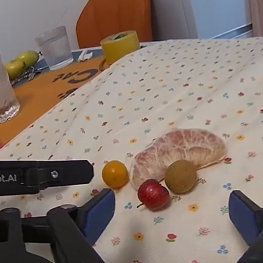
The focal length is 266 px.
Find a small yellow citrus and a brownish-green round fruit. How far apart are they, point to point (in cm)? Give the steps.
Small yellow citrus: pixel (114, 174), depth ≈ 22.5 cm
Brownish-green round fruit: pixel (180, 176), depth ≈ 20.5 cm
Difference in the image plane ≈ 5.6 cm
Depth difference = 22.5 - 20.5 = 2.0 cm
Straight-line distance = sqrt(difference in the image plane^2 + depth difference^2) = sqrt(5.6^2 + 2.0^2) = 5.9 cm
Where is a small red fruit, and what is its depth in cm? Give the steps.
Location: (153, 195)
Edge pixels: (142, 183), (165, 207)
Size in pixels = sqrt((165 - 142)^2 + (207 - 183)^2) = 33 px
True size ≈ 2.6 cm
Distance = focal length * true size / size in pixels = 266 * 2.6 / 33 = 21.0 cm
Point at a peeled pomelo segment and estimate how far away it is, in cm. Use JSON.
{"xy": [181, 150], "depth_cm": 23.5}
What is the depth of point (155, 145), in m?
0.241
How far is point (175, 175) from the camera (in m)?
0.207
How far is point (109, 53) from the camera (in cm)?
52.4
